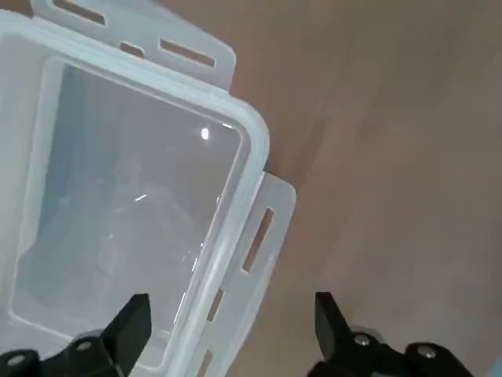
- Could you estimate how far the lid at column 131, row 165 is from the fingertips of the gripper? I need it in cm. A rough figure will do.
- 18 cm.
